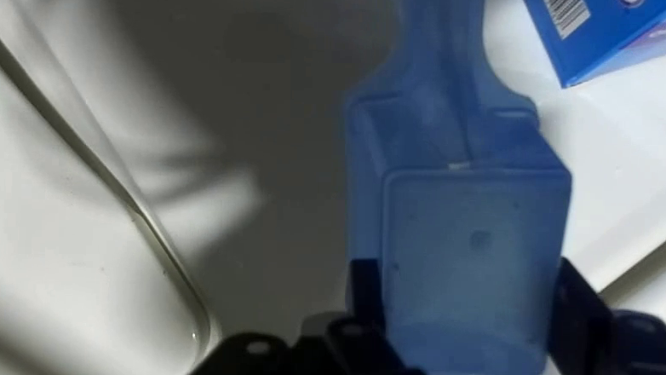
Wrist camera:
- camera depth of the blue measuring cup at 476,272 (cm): 14.5
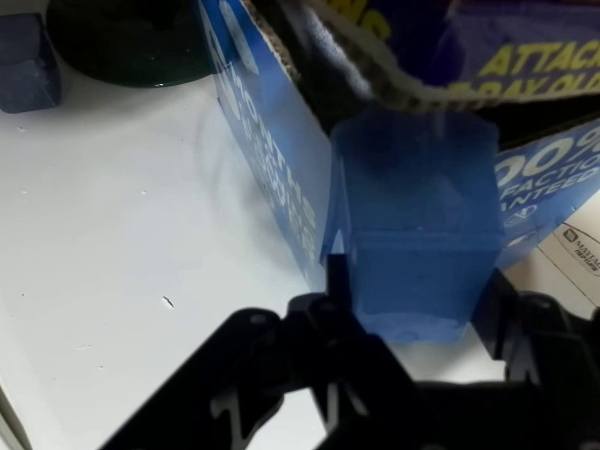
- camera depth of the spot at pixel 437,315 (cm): 15.2
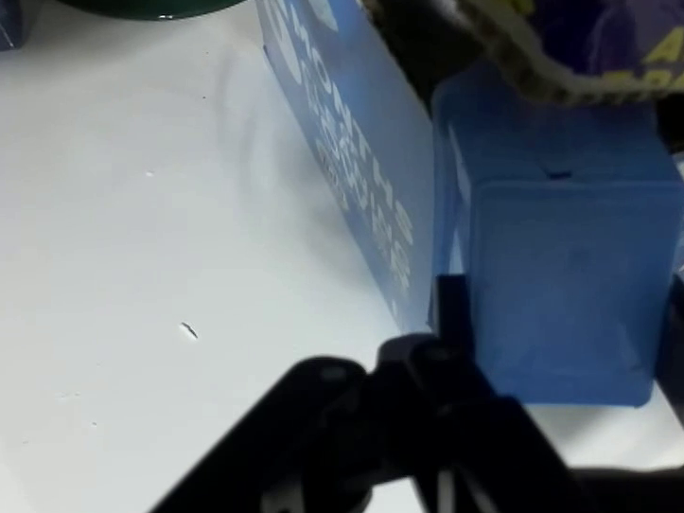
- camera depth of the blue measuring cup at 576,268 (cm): 14.1
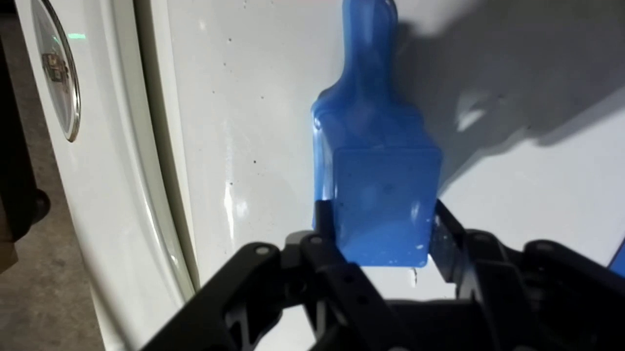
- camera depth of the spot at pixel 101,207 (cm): 25.9
